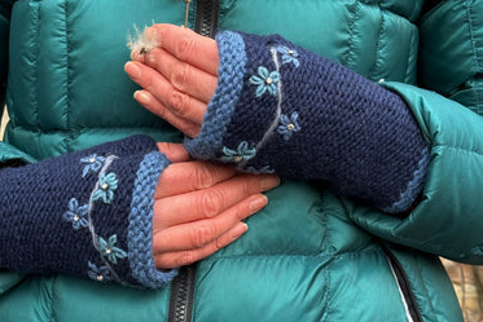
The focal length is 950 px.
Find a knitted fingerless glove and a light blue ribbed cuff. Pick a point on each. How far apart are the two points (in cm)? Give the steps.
Knitted fingerless glove: pixel (310, 122), depth: about 68.1 cm
Light blue ribbed cuff: pixel (145, 224), depth: about 67.5 cm
Gap in the image plane: about 13.8 cm
Depth gap = 68.1 - 67.5 = 0.6 cm
Total distance = sqrt(gap in the image plane^2 + depth gap^2) = sqrt(13.8^2 + 0.6^2) = 13.8 cm
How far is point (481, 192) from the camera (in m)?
0.711
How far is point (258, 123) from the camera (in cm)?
67.2
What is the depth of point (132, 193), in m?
0.678
